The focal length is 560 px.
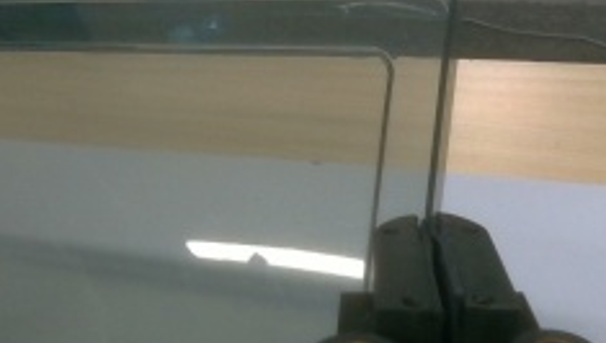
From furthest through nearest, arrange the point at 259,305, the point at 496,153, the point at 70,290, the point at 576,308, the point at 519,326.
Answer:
1. the point at 496,153
2. the point at 70,290
3. the point at 259,305
4. the point at 576,308
5. the point at 519,326

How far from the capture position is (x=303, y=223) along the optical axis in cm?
21.0

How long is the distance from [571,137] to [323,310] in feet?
0.471

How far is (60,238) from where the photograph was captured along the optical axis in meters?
0.234

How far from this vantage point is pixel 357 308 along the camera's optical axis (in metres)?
0.082

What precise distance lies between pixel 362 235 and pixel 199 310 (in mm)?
62

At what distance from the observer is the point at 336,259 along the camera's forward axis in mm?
195

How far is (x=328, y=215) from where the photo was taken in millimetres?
209

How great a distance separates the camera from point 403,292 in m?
0.079

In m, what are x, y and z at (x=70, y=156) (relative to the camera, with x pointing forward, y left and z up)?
(0.268, 0.103, 0.006)

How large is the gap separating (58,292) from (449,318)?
17.9cm

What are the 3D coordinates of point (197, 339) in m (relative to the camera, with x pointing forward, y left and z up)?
(0.189, 0.035, -0.056)

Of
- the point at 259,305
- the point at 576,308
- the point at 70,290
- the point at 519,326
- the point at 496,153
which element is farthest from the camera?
the point at 496,153

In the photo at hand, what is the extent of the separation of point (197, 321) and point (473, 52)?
1255 millimetres

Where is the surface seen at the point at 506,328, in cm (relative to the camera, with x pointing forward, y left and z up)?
(7.2, -2.8, -2.1)

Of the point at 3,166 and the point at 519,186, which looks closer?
the point at 519,186

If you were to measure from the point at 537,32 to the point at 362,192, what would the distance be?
1.286 m

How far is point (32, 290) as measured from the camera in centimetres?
22.0

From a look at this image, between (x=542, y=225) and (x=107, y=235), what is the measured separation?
0.167 meters

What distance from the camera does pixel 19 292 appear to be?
0.722 ft

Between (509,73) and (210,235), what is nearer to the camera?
(210,235)

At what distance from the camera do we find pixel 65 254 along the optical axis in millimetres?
228

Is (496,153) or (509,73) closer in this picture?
(496,153)
